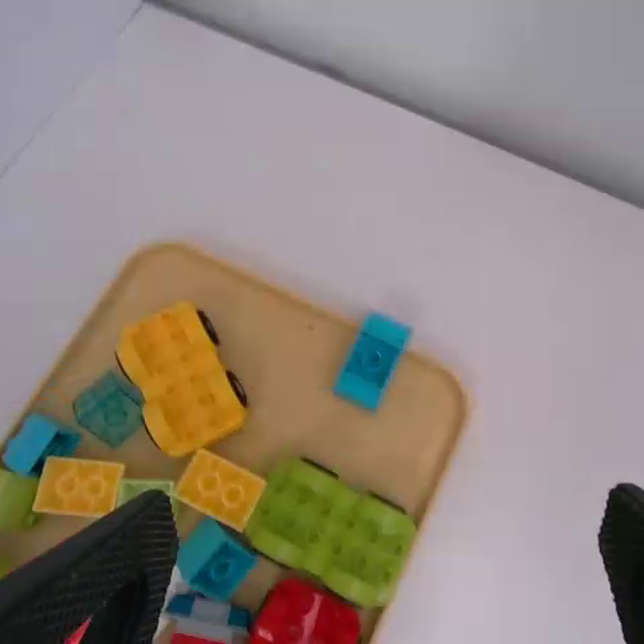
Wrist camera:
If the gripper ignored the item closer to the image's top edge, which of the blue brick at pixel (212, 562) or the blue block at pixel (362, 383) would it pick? the blue brick
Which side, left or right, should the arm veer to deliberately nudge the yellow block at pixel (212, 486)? left
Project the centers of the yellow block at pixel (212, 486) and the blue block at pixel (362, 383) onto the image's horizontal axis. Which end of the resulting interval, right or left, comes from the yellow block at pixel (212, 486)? left
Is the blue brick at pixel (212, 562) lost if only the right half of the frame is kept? yes
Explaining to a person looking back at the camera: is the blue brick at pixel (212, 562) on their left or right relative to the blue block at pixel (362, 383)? right
